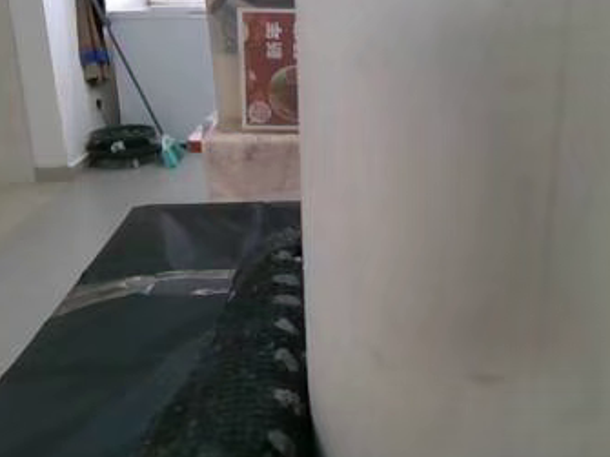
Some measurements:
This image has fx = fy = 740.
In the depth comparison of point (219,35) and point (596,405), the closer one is point (596,405).
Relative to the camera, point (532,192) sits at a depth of 2.1in.
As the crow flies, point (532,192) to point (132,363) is 19.6in.
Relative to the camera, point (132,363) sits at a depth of 20.7in.
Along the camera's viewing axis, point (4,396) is 19.5in out.
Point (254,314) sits 2.7in from the camera.
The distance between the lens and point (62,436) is 17.7in.
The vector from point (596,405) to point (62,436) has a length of 17.4in.
